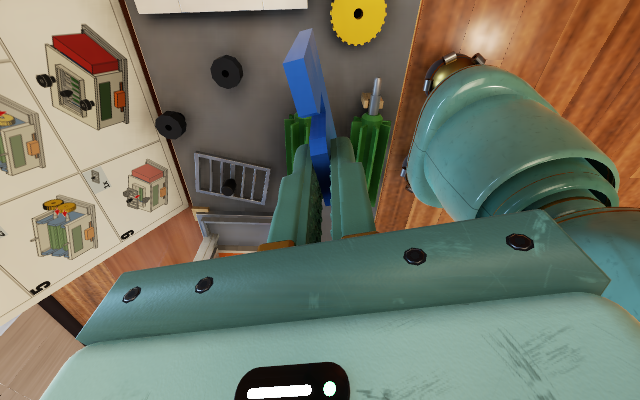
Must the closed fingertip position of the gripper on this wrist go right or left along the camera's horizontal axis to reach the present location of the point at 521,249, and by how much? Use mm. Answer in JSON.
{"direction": "right", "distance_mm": 37}

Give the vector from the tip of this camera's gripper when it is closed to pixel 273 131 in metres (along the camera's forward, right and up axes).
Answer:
(0.170, -0.058, 0.057)

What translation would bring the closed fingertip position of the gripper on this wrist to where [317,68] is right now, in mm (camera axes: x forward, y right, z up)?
(-3, -5, 47)

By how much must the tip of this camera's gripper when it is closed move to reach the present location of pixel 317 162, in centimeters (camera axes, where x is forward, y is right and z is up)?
(-2.4, -0.5, -0.7)

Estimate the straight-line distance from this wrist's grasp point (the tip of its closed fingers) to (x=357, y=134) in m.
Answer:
0.150

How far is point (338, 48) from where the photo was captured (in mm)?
267

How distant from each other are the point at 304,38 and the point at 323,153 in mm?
62

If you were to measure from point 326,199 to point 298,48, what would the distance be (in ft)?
0.230

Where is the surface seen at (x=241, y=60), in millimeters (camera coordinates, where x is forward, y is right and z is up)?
(274, -79, 141)

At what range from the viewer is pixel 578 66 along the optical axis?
0.921 metres

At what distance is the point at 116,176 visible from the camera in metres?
0.301

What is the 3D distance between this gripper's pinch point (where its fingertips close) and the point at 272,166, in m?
0.211

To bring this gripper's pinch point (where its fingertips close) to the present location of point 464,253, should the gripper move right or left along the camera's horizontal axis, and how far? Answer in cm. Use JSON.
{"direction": "right", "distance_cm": 2.7}

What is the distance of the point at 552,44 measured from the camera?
34.72 inches

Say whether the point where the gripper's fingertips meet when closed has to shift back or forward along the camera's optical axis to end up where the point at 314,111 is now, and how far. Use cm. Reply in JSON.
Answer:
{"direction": "back", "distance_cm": 4.0}

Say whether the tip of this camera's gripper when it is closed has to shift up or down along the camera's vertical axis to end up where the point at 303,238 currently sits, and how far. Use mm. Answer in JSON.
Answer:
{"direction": "down", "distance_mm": 37}

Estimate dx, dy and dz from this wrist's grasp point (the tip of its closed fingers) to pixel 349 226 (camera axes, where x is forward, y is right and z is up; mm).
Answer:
(-63, 6, -33)

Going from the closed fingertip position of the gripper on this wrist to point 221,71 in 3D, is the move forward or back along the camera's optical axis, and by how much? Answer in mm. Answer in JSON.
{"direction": "forward", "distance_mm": 105}

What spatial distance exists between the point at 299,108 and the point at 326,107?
0.055 metres

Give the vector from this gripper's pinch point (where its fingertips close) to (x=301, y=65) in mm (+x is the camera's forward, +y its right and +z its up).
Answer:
(-50, -10, 26)
